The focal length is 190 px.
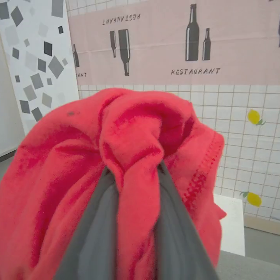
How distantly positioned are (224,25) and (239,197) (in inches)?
26.43

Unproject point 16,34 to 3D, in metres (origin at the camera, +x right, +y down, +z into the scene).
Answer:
(-0.662, -0.572, 0.947)

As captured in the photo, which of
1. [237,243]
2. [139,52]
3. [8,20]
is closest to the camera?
[237,243]

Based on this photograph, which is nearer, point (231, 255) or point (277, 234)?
point (231, 255)

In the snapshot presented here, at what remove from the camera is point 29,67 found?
100.8cm

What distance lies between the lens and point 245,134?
2.390 feet

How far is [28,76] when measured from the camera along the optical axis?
3.390 feet

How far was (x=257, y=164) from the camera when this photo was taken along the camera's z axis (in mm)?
751

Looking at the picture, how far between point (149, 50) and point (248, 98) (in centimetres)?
40.6

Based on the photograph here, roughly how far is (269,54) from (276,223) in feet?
2.183

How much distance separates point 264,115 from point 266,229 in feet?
1.645

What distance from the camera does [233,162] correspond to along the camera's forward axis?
78.3 centimetres

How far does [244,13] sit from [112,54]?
496mm

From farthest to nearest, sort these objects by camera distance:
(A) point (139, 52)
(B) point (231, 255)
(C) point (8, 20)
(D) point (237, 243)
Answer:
(C) point (8, 20) > (A) point (139, 52) > (D) point (237, 243) > (B) point (231, 255)

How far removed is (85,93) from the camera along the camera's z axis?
0.931 metres

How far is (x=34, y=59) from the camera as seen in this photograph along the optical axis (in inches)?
38.23

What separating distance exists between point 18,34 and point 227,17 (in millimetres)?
1007

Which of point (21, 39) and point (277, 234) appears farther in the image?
point (21, 39)

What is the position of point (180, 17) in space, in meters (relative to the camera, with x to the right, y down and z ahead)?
(0.143, -0.434, 0.661)

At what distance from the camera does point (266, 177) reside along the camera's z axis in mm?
756

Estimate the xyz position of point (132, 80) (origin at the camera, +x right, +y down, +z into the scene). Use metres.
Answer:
(-0.031, -0.260, 0.813)

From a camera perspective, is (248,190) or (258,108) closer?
(258,108)

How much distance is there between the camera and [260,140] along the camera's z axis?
71.6cm
